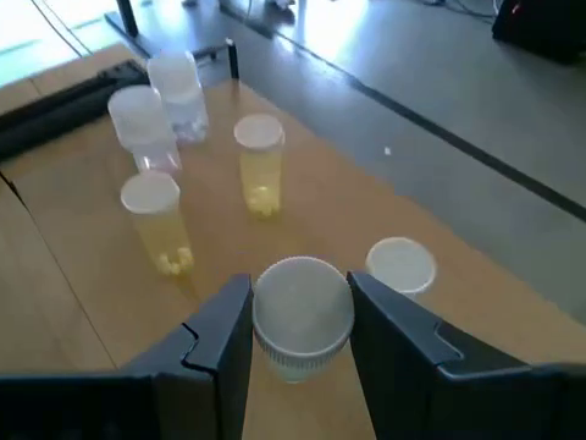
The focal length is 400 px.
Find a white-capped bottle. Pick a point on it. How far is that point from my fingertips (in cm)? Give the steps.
Where the fingertips would meet: pixel (303, 287), depth ~ 10.9 cm
White-capped bottle: pixel (302, 311), depth ~ 9.8 cm
Forward = object depth - fingertip depth = 9.8 - 10.9 = -1.1 cm
Right of the fingertips ~ -0.2 cm
Down from the fingertips ~ 0.4 cm
Straight-line distance = sqrt(forward**2 + right**2 + down**2) = sqrt((-1.1)**2 + (-0.2)**2 + 0.4**2) = 1.2 cm
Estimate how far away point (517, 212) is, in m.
1.567
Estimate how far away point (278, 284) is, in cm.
10.1
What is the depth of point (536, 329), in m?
0.208
